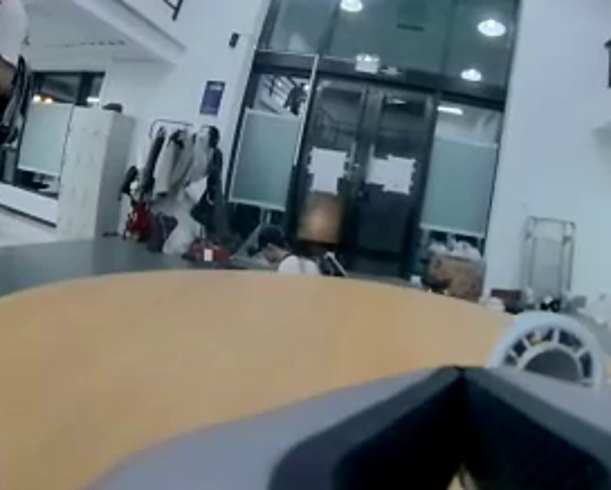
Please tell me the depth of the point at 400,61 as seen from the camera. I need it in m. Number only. 3.36
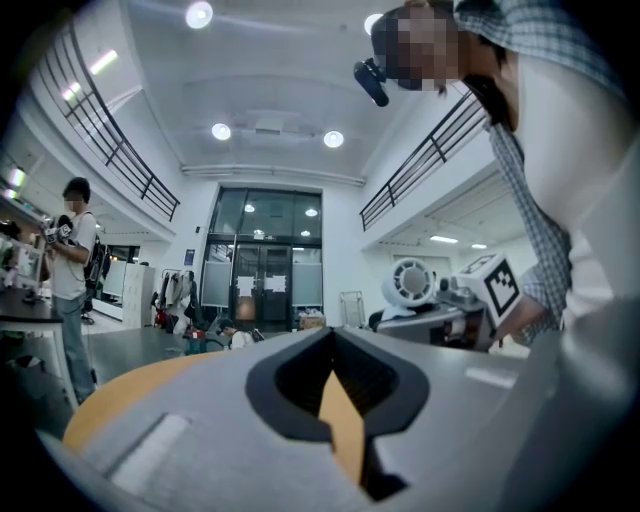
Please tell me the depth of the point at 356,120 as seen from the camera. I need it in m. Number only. 2.78
